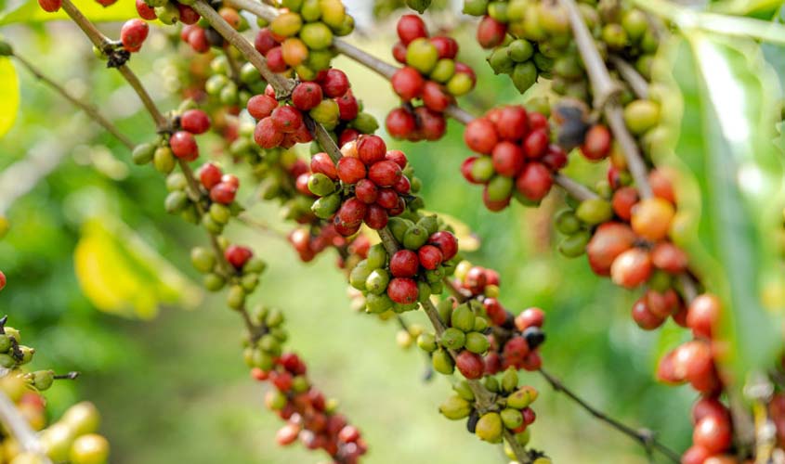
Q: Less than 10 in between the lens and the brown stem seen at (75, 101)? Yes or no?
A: no
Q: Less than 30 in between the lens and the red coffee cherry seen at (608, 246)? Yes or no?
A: yes
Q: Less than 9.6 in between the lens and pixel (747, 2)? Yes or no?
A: no
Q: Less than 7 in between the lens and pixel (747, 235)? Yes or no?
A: no
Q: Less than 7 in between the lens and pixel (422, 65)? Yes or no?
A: no
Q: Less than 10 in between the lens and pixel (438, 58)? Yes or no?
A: no
